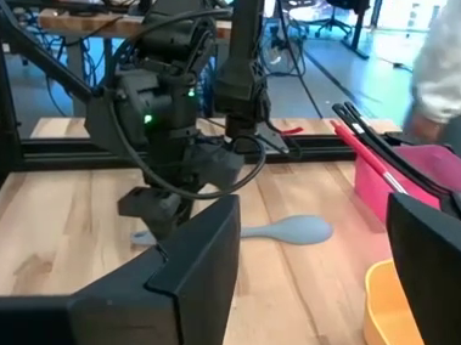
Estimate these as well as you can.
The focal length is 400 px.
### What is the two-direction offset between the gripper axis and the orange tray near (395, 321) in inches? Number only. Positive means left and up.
(-4.7, -11.4)

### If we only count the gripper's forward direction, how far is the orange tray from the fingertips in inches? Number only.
10.1

